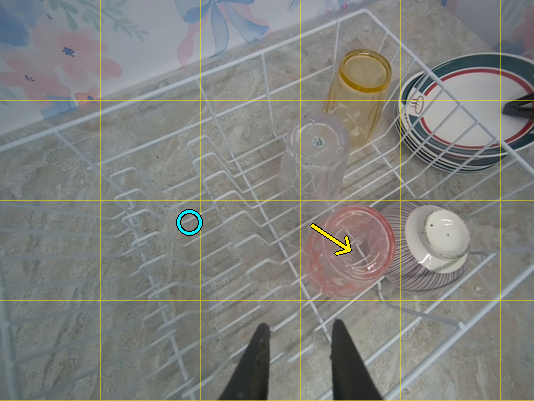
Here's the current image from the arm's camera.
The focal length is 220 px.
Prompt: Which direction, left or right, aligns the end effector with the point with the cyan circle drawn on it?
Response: Left.

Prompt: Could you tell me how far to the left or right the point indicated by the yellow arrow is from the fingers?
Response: 4.7 cm to the right.

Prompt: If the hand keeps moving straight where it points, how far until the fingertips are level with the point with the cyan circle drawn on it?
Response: 20.5 cm.

